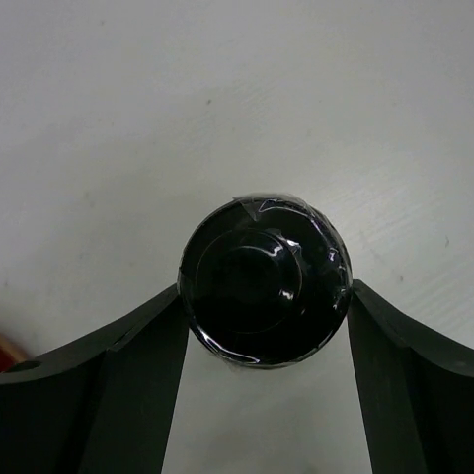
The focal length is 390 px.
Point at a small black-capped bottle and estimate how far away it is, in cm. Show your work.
Pixel: (265, 274)
Opposite edges: (239, 197), (292, 363)
Apparent size = √((292 − 239)² + (363 − 197)²) = 174 px
Actual size ≈ 5.5 cm
Depth = focal length × actual size ÷ apparent size = 390 × 5.5 ÷ 174 = 12.3 cm
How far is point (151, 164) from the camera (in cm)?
26.8
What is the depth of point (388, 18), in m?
0.282
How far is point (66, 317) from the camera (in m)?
0.250
